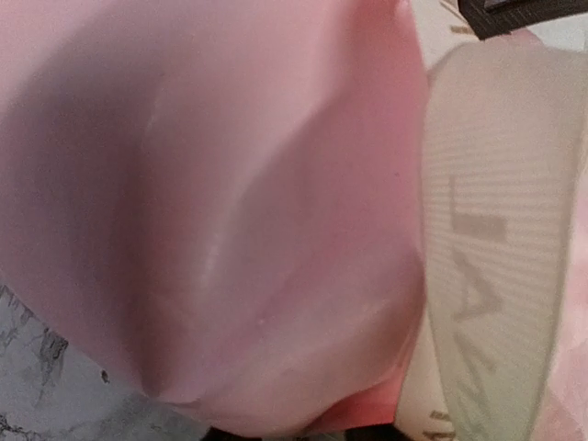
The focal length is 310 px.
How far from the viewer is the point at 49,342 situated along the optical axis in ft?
0.320

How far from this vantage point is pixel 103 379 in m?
0.096

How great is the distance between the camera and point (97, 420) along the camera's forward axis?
0.093 meters

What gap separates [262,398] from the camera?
69 mm

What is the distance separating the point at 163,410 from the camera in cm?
9.4

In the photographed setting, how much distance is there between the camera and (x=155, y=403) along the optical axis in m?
0.095

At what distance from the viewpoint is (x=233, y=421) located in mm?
68

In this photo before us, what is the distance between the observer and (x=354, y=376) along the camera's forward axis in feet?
0.235

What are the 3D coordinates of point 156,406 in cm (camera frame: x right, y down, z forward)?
(-5.4, 6.7, 9.4)

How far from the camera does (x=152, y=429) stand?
0.093 meters
